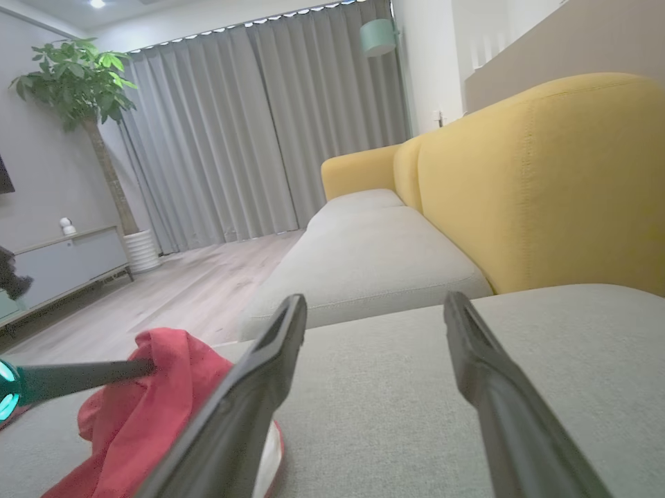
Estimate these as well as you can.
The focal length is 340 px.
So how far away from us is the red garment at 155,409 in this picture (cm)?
26.5
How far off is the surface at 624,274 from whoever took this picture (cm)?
56.8
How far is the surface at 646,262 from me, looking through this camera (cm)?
56.3
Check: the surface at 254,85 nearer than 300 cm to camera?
No
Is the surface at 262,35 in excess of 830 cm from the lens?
No
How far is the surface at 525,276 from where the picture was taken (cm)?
61.2
